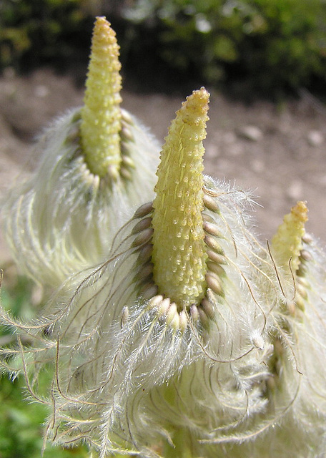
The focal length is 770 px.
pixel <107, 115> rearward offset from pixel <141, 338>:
2 cm
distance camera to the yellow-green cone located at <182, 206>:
12 cm
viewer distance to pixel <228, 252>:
13 cm
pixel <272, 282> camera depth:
13 cm
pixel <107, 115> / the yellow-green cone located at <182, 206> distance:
4 cm
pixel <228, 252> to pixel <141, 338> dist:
2 cm
